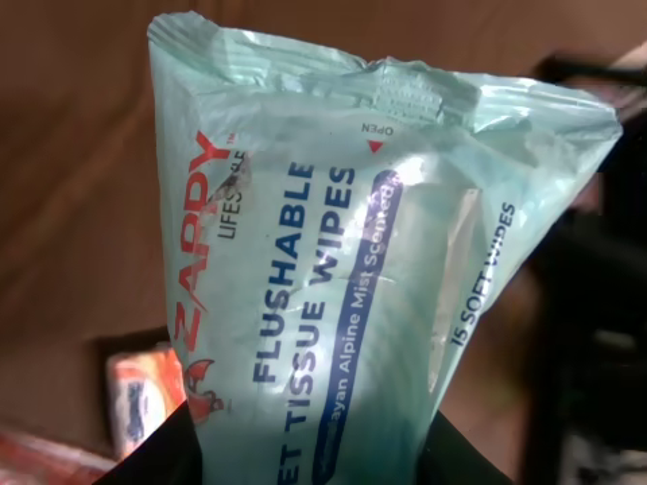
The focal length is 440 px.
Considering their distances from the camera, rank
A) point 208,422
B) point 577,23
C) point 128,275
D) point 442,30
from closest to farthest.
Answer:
1. point 208,422
2. point 128,275
3. point 442,30
4. point 577,23

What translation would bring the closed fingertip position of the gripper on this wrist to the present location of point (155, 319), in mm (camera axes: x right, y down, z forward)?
(-96, 13, 166)

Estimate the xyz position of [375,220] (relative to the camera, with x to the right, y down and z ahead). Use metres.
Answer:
(0.008, -0.004, 0.071)

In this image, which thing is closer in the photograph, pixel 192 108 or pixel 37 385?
pixel 192 108

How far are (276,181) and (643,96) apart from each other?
0.227m

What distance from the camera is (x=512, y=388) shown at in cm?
37.4

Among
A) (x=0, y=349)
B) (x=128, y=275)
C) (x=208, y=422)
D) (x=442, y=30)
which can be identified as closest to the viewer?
(x=208, y=422)

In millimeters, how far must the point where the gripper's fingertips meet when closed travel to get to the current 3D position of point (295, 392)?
28

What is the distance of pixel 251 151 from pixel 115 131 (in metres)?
0.257

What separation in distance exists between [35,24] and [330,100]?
0.305 metres

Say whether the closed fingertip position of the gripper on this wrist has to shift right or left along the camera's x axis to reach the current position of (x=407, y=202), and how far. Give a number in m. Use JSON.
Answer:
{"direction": "right", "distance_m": 0.020}

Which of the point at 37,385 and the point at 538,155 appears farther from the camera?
the point at 37,385

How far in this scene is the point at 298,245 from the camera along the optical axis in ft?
0.223

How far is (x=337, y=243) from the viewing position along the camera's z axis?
0.228 ft

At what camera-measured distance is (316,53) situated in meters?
0.086

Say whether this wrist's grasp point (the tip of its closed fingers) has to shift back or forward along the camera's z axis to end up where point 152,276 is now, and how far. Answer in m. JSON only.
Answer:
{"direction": "forward", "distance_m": 0.172}

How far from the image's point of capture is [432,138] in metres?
0.076

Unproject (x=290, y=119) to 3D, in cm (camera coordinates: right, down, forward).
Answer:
(-0.6, -2.0, 7.2)

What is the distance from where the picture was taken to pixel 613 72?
0.219m

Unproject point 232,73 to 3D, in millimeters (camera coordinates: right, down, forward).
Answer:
(-17, -32, 81)

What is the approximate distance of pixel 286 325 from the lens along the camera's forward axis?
2.70 inches

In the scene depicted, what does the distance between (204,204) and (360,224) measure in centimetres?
2.5

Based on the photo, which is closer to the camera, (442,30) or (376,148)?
(376,148)

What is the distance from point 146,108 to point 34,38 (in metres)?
0.082

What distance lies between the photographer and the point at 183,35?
86 millimetres

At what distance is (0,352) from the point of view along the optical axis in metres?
0.219

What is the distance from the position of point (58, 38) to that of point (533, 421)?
1.505 ft
